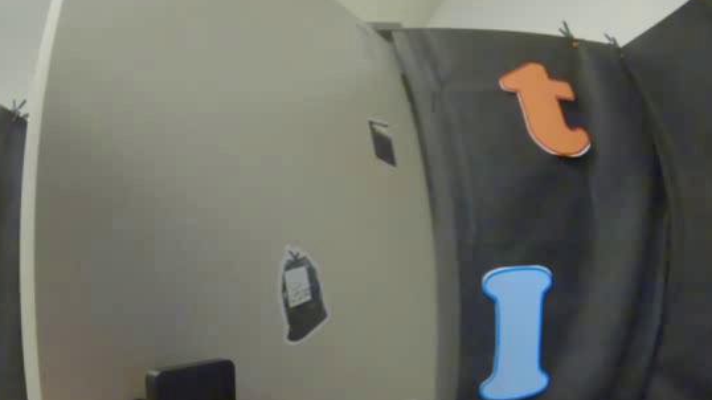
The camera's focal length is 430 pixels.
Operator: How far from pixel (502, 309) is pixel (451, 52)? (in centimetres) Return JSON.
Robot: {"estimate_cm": 67.4}
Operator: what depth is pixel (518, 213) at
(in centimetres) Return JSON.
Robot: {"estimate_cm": 90.0}
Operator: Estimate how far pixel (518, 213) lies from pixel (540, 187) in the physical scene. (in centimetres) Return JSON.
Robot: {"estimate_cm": 9.2}
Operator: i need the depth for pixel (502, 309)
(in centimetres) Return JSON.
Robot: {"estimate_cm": 86.2}
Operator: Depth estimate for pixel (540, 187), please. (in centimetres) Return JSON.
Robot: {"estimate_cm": 90.7}
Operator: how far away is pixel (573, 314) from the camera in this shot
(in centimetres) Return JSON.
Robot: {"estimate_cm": 84.3}
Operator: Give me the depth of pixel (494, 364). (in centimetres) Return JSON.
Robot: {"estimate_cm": 83.9}
